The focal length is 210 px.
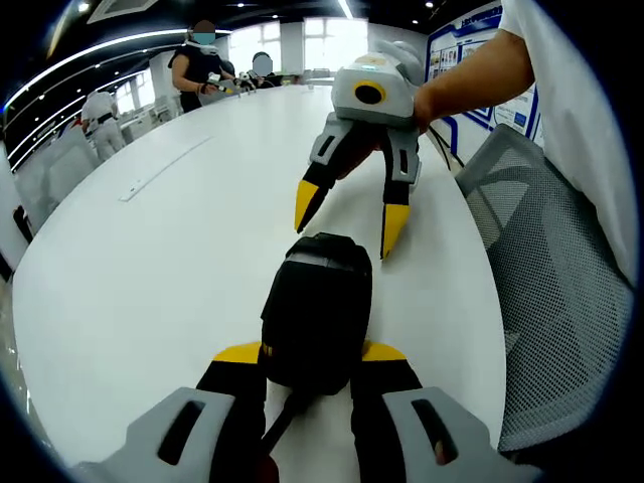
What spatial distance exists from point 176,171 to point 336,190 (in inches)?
12.67

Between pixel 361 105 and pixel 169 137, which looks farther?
pixel 169 137

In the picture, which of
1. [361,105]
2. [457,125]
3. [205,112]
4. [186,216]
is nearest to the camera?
[361,105]

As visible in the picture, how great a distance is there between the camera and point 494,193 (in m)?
0.267

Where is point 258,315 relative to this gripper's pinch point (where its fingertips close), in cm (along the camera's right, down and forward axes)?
(-5.2, -0.3, 4.4)

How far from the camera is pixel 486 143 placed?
0.857 ft

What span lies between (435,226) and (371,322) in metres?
0.155

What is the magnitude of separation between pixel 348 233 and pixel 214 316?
15.3 cm

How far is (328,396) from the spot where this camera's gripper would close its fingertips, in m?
0.044

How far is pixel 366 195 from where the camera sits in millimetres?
274

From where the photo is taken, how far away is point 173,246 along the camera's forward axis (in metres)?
0.207

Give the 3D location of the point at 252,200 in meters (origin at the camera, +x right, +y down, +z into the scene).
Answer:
(-0.086, -0.059, 0.262)

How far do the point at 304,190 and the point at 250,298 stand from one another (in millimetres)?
111

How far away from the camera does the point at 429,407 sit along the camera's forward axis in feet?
0.167

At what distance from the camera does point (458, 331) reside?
5.77 inches

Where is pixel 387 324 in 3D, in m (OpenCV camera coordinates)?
(0.056, 0.063, 0.156)

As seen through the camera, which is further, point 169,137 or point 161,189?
point 169,137

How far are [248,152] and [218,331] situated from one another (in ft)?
1.132

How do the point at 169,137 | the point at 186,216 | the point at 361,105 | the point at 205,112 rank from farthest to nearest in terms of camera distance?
1. the point at 205,112
2. the point at 169,137
3. the point at 186,216
4. the point at 361,105

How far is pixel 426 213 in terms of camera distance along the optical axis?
9.99 inches

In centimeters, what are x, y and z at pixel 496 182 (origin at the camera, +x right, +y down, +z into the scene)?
(31.5, -11.2, 26.5)

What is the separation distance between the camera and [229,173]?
31.7 cm

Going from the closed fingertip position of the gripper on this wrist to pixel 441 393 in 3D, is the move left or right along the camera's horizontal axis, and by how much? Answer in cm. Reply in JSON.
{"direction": "right", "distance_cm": 4.3}

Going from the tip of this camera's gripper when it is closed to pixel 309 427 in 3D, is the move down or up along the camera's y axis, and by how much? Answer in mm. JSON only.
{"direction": "down", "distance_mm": 61}

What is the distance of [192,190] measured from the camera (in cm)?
28.4

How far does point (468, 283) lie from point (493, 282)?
0.043m
